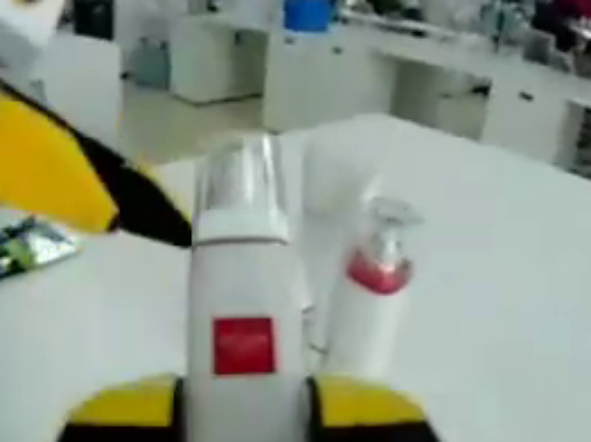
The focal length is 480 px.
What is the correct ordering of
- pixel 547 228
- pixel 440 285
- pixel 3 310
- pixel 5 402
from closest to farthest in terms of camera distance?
pixel 5 402
pixel 3 310
pixel 440 285
pixel 547 228

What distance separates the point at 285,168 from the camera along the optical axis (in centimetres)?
80.8

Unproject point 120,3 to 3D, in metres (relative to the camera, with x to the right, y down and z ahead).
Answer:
(-1.637, -2.047, 3.915)

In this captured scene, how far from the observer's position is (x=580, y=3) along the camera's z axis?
12.362ft

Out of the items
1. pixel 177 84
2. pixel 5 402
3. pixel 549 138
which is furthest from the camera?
pixel 177 84

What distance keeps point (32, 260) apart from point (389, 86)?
9.280ft

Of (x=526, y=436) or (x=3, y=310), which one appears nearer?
(x=526, y=436)

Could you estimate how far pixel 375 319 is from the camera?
11.92 inches

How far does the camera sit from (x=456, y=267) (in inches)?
22.48

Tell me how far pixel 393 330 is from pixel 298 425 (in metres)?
0.233

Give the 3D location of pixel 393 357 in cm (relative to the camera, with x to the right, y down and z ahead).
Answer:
(9.1, 12.7, 41.9)

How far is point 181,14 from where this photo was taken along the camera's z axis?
3847 mm

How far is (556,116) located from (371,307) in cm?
211.5

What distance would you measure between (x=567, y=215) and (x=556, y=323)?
0.349 m

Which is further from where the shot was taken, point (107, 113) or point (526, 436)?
point (107, 113)

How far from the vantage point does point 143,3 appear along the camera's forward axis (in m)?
4.062

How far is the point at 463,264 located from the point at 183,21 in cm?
368.8

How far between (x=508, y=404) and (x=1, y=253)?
55.1cm

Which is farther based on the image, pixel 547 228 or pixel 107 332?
pixel 547 228

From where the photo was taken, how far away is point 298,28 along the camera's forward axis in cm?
301.9

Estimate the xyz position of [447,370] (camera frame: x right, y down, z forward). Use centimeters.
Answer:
(14.1, 13.9, 40.6)

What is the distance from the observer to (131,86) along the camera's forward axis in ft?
13.991

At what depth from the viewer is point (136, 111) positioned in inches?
139.52
